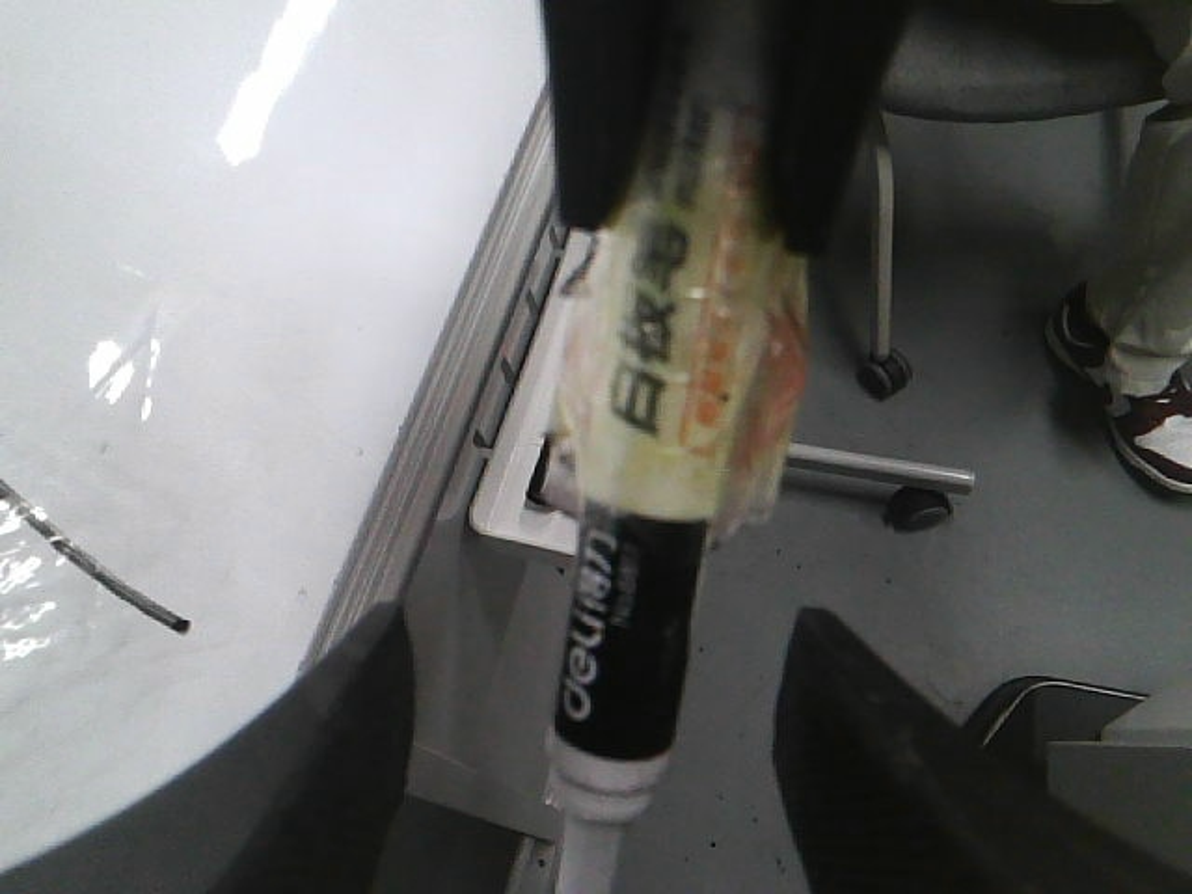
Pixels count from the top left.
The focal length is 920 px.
Input: Determine whether the caster at (883, 377) or the taped black marker at (636, 563) is closer to the camera.
Output: The taped black marker
Input: How broad is the taped black marker at (636, 563)?
Output: Approximately 0.5 in
Input: If you measured straight from the caster at (883, 377) to the taped black marker at (636, 563) with a ruler, what would you get?
Output: Approximately 43.1 in
Input: Give me the longest visible dimension of the taped black marker at (636, 563).
Output: Approximately 1.1 in
